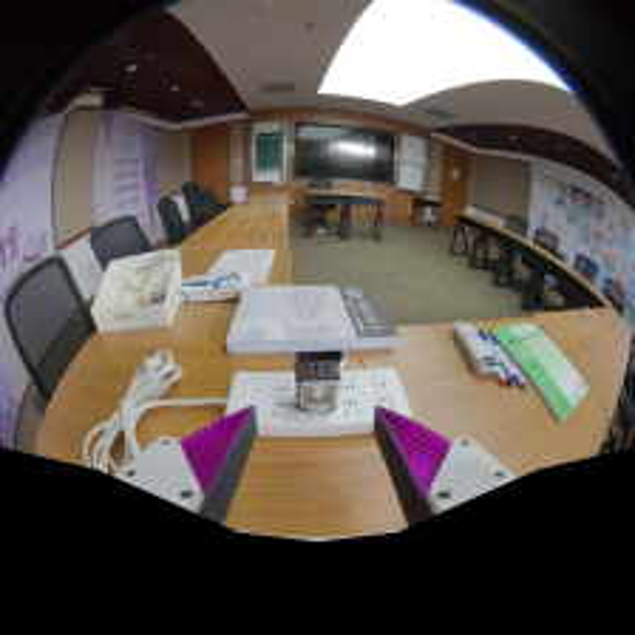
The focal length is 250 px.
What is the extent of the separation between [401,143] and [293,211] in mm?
3072

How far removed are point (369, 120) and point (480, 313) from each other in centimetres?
479.3

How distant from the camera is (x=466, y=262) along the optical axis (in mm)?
3442

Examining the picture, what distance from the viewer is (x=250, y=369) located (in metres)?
0.356

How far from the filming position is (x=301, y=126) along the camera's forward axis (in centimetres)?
408.0

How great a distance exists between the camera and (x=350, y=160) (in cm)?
462.2

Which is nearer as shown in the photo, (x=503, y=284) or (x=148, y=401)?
(x=148, y=401)

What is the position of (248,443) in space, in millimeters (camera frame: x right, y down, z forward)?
(-39, 71, 122)

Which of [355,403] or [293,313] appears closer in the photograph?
[355,403]

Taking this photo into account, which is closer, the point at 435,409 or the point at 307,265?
the point at 435,409

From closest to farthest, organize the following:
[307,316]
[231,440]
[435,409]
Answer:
[231,440] < [435,409] < [307,316]

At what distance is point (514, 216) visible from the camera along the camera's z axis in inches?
120.09

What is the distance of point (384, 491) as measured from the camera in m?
0.203

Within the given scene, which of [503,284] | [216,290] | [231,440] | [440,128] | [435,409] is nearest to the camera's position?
[231,440]

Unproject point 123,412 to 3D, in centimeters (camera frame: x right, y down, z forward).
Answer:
(-22.7, 11.2, 20.2)

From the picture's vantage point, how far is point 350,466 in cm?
23.3

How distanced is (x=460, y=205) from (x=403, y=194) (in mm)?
1938

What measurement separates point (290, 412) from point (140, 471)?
8.38 inches

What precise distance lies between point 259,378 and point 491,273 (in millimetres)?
4052

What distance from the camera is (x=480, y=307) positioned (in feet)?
7.054

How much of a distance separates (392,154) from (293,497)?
6.120 metres

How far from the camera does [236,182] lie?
4.707 metres

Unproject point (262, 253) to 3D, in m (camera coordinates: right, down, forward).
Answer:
(-0.184, -0.207, 0.787)
